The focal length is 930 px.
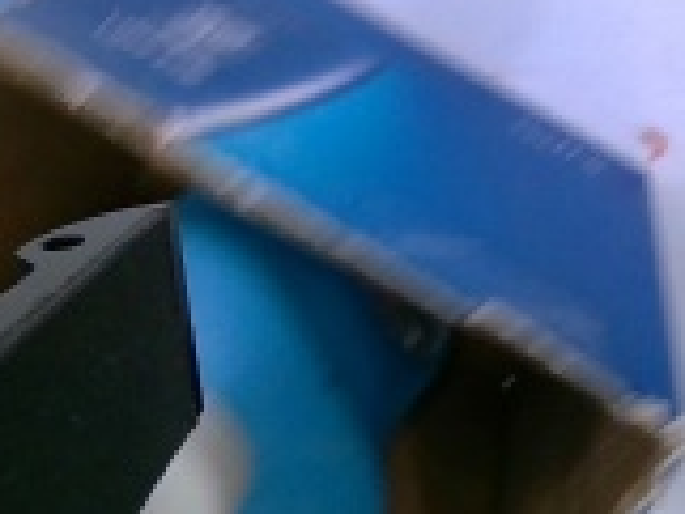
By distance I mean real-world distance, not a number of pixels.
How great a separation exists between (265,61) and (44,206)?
8.0 centimetres

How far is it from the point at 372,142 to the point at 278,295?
4.6cm

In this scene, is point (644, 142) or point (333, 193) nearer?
point (333, 193)

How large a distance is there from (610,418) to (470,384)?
0.124 meters

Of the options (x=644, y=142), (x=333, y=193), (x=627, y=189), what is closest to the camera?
(x=333, y=193)

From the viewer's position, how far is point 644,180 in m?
0.294

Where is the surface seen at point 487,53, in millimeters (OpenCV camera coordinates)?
(48, -68, 303)

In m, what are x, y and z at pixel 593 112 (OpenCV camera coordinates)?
(0.084, -0.049, 0.300)

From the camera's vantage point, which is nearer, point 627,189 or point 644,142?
point 627,189

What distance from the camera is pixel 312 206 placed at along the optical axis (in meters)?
0.164

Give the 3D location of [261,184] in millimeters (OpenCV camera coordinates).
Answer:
(-13, -12, 162)

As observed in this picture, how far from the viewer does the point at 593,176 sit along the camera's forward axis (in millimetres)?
266

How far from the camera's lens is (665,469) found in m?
0.159

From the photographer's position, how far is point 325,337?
18.2 cm

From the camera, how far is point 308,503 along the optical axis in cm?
18.3

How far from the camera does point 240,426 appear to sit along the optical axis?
0.565ft

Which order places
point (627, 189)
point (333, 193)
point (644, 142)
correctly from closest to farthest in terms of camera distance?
point (333, 193) < point (627, 189) < point (644, 142)

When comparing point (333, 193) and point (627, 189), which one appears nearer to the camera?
point (333, 193)

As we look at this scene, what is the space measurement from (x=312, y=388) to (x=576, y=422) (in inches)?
3.61

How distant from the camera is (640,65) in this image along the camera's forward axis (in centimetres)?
29.1

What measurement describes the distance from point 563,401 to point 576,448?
0.033 metres

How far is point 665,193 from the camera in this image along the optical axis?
30.4cm

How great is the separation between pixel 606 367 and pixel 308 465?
0.059 meters
